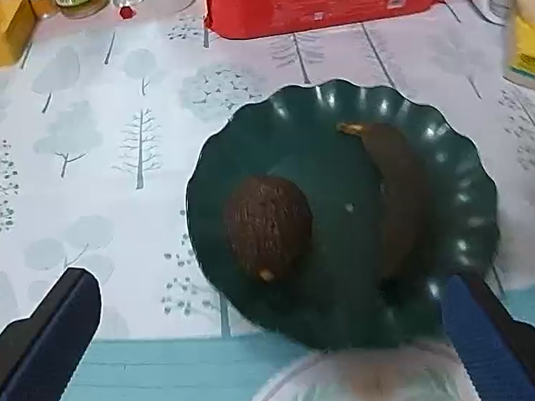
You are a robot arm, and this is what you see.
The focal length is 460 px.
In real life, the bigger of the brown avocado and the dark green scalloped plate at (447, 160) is the dark green scalloped plate.
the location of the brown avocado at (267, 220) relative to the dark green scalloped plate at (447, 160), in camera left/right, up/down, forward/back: 0.15 m left, 0.04 m down and 0.07 m back
